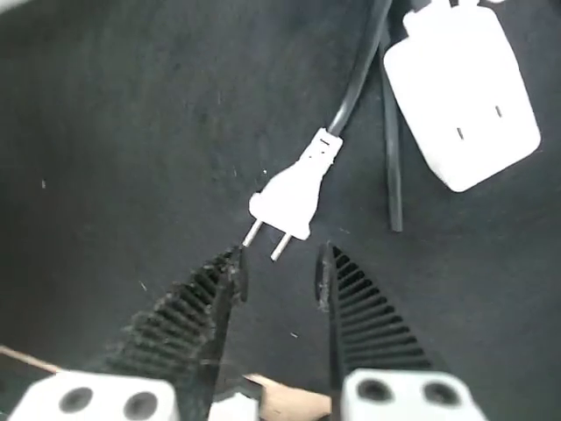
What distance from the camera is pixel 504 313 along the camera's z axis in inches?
7.00

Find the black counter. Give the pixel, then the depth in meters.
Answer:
(114, 132), 0.144 meters

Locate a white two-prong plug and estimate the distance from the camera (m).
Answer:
(292, 196), 0.142 m

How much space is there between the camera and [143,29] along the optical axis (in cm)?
12.7

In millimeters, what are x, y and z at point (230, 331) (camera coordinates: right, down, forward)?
(-21, 60, 187)

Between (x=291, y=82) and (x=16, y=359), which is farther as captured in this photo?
(x=16, y=359)

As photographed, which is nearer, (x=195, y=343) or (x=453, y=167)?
(x=195, y=343)

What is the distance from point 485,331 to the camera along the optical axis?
183mm

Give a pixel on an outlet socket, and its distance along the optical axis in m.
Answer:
(463, 96), 0.115 m

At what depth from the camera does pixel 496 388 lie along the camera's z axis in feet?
0.66

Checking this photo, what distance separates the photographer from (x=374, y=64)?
13.0 centimetres

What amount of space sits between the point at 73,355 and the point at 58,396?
14.4 centimetres

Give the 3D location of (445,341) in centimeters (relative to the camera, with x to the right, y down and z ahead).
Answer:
(8.0, 6.4, 18.7)

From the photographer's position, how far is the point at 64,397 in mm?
73

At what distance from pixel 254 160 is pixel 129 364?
84 mm

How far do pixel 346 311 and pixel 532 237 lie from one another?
10.5 cm

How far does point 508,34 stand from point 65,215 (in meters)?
0.17

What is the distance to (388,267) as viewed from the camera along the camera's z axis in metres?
0.17

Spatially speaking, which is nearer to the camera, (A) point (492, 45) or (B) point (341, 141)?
(A) point (492, 45)

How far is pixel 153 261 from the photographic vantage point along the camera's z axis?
0.560 ft
